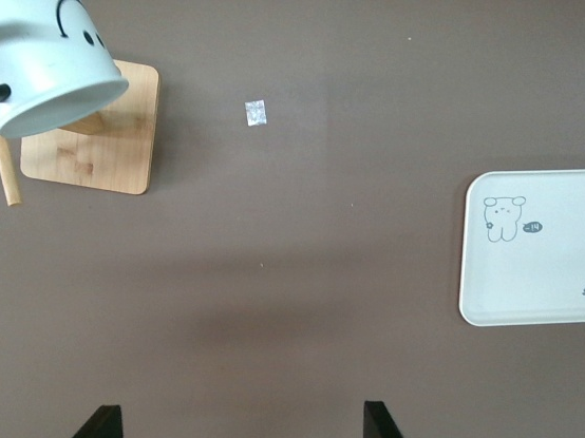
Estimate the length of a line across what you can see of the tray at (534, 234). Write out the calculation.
True span ≈ 22.0 cm
Opposite edges: (532, 171), (532, 323)
Apparent span = 323 - 171 = 152 px
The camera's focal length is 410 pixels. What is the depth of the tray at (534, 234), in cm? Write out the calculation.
Distance from the camera = focal length · true span / apparent span = 410 · 22.0 / 152 = 59.3 cm
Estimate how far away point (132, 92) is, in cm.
50.7
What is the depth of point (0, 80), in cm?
24.3
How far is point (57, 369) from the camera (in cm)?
58.4
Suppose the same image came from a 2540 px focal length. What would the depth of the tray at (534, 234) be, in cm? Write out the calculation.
Distance from the camera = focal length · true span / apparent span = 2540 · 22.0 / 152 = 367.6 cm
